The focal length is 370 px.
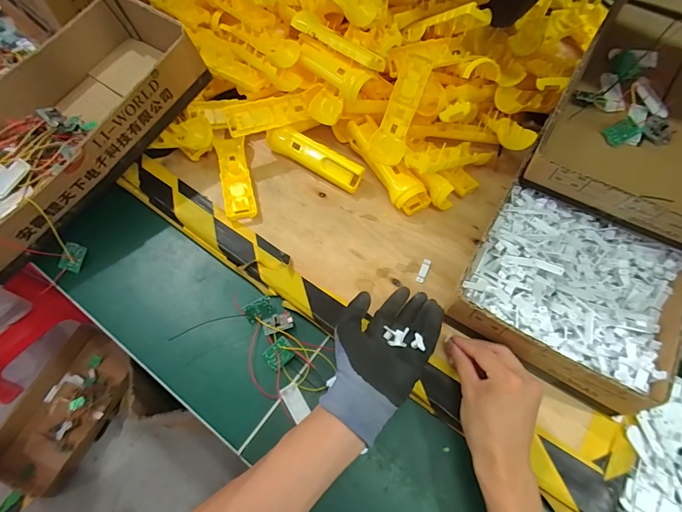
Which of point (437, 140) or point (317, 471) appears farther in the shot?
point (437, 140)

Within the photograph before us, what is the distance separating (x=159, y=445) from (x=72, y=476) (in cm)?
21.8

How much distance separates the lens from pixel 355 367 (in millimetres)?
339

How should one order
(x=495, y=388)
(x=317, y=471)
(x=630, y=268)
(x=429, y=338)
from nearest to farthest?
(x=317, y=471), (x=495, y=388), (x=429, y=338), (x=630, y=268)

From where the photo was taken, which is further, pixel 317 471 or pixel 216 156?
pixel 216 156

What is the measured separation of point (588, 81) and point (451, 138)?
0.617ft

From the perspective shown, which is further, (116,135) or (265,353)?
(116,135)

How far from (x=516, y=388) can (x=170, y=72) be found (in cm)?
56.7

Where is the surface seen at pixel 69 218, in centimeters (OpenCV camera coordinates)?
(-36.4, -5.0, 49.2)

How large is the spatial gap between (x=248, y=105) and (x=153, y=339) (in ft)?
1.14

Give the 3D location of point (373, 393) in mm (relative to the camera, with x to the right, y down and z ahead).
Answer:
(29, 124, 331)

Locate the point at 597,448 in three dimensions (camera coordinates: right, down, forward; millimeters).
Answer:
(271, 204, 388)

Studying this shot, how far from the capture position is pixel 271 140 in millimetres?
569

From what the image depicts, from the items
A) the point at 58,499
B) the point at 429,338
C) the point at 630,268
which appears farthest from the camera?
the point at 58,499

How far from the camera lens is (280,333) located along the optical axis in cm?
44.6

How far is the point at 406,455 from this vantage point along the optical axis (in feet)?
1.28

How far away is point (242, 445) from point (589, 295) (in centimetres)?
43.4

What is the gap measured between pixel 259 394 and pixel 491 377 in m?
0.25

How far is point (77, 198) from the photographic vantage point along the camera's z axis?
479mm

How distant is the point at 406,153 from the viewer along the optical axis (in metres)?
0.51

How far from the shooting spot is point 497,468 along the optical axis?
13.12 inches

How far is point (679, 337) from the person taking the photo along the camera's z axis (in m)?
0.37

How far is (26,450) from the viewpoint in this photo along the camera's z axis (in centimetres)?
99.4
